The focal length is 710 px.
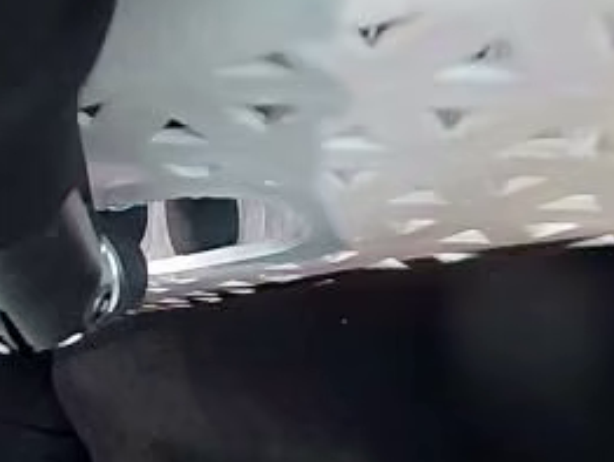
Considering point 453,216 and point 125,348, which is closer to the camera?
point 453,216

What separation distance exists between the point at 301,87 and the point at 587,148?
41 mm

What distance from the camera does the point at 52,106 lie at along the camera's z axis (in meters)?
0.07

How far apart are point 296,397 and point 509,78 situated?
96 mm

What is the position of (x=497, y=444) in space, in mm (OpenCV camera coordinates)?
(37, 41, 146)

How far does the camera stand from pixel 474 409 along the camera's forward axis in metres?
0.15

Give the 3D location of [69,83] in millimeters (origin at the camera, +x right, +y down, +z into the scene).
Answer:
(-23, -14, 65)

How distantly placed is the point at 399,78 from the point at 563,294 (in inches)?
3.23

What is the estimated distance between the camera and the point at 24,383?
206 millimetres

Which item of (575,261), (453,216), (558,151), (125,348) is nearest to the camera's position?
(558,151)

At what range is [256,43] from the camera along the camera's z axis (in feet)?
0.25

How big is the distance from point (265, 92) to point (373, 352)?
8.2cm

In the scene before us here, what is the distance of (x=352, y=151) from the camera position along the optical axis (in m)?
0.10

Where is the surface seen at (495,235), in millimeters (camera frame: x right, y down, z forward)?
(34, 0, 133)

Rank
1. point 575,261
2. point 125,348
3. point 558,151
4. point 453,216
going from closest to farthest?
point 558,151, point 453,216, point 575,261, point 125,348

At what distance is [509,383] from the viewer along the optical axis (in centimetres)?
14.6

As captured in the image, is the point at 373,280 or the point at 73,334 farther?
the point at 373,280

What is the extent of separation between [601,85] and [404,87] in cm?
2.2

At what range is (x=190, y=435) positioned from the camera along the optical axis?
169mm

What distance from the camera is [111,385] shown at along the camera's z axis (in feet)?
0.59

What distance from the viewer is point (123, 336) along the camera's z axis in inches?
7.03
